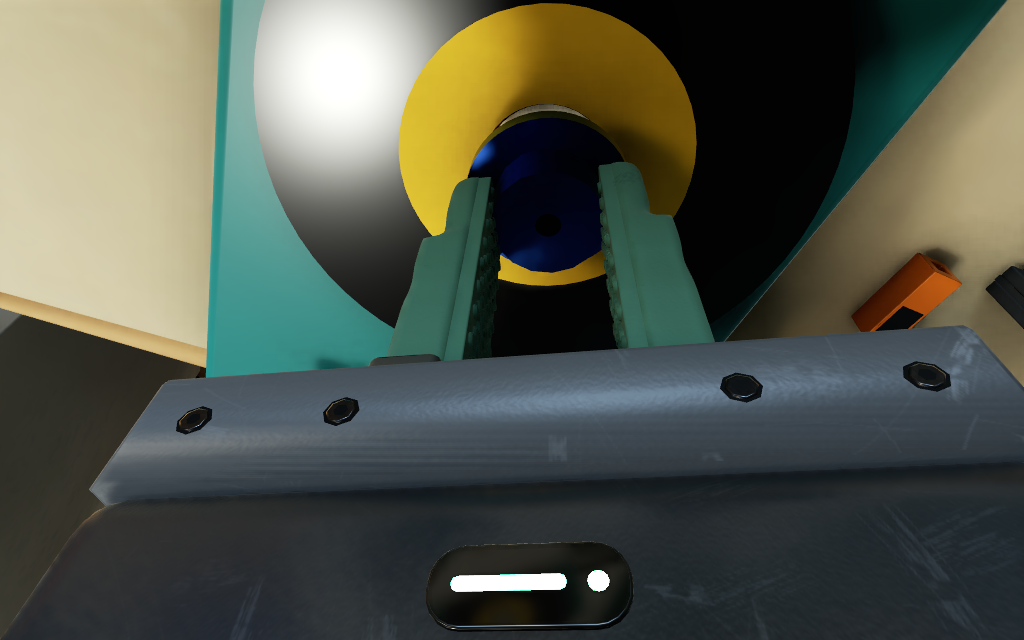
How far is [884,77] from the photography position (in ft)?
0.59

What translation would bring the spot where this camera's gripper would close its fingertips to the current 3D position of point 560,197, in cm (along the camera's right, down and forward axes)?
(0.2, 0.1, -1.4)

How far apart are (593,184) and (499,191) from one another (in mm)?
24

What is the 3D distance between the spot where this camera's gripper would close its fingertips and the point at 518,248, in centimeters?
1.6

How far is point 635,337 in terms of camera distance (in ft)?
0.32

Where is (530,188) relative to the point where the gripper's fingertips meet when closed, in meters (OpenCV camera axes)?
(-0.005, -0.001, -0.016)

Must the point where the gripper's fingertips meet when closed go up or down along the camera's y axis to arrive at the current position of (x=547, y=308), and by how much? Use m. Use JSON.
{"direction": "down", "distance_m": 0.028}

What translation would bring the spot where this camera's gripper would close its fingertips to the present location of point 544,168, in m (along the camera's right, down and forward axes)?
(-0.002, -0.005, -0.017)

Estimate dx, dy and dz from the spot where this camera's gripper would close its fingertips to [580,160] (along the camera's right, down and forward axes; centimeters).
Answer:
(0.8, -1.0, -0.8)

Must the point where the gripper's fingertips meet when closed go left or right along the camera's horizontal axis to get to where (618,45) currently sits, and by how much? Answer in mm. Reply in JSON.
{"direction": "right", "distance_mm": 19}

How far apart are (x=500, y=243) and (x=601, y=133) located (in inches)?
1.52

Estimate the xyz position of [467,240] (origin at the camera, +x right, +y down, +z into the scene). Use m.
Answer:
(-0.010, -0.018, 0.131)

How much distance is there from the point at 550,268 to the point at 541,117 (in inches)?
1.55

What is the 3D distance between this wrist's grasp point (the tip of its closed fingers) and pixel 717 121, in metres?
0.06

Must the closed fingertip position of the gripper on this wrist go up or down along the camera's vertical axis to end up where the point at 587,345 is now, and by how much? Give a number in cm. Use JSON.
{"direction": "down", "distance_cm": 4.2}

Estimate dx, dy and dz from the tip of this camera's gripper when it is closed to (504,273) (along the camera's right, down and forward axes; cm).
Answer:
(-1.3, 1.6, 4.4)

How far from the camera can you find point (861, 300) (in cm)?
28.5

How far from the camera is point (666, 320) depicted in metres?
0.10

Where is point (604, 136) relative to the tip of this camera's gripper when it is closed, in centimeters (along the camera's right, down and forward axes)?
(1.4, -1.5, -1.0)

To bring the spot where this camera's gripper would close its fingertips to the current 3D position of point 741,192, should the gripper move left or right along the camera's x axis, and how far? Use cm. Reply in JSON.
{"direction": "right", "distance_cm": 6.1}
